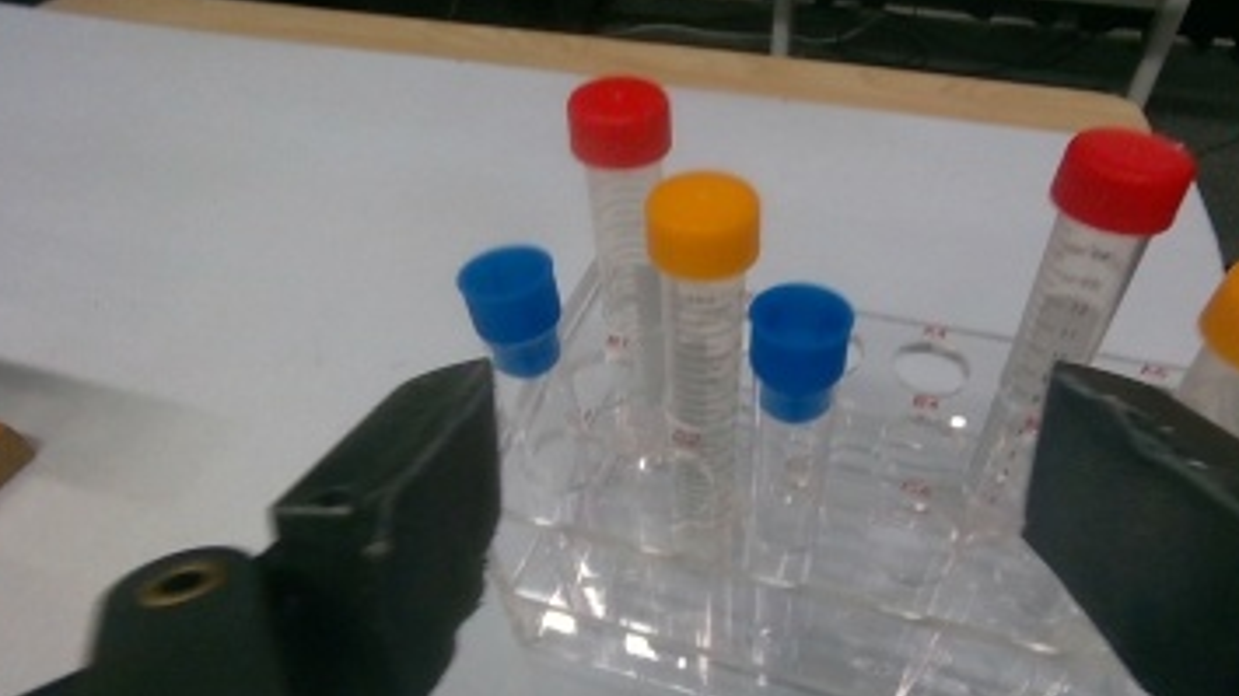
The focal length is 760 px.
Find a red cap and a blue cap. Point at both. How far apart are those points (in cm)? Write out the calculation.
Red cap: at (1125, 176), depth ≈ 12.8 cm
Blue cap: at (799, 313), depth ≈ 14.0 cm
Difference across the image ≈ 5.8 cm
Depth difference = 14.0 − 12.8 = 1.2 cm
Straight-line distance = √(difference across the image² + depth difference²) = √(5.8² + 1.2²) = 5.9 cm
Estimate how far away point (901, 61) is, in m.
1.806
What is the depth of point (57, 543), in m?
0.227
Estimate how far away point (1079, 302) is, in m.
0.146
